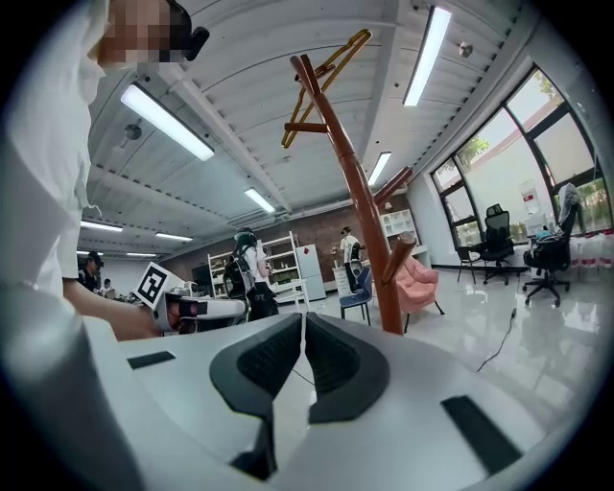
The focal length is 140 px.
Looking through the camera, the surface at (438, 216) is about 291 cm away.
In camera coordinates, the surface at (352, 151) has a depth of 22 cm.
The surface at (246, 183) has a depth from the camera of 283 cm.
The image puts the surface at (336, 122) at a depth of 22 cm.
